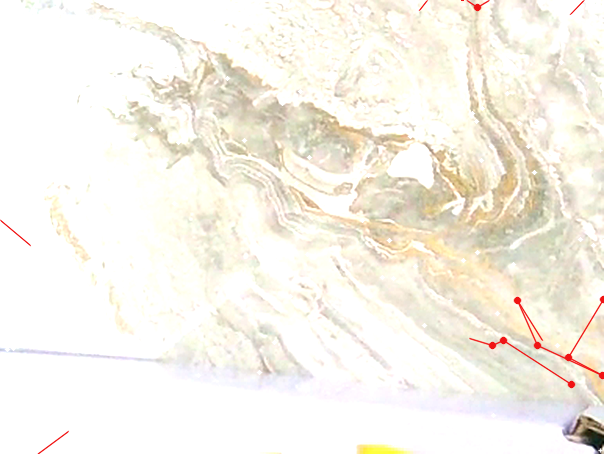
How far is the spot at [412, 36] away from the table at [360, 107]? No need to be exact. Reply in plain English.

Best guess: 0.04 m.

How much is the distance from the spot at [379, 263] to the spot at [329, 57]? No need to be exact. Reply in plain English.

0.11 m

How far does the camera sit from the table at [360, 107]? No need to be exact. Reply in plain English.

About 0.29 m.

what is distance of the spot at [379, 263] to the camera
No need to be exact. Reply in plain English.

Roughly 0.26 m from the viewpoint.

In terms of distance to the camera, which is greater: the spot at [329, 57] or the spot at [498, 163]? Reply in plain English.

The spot at [329, 57] is deeper.

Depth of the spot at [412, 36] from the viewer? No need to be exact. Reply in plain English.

0.29 m or so.

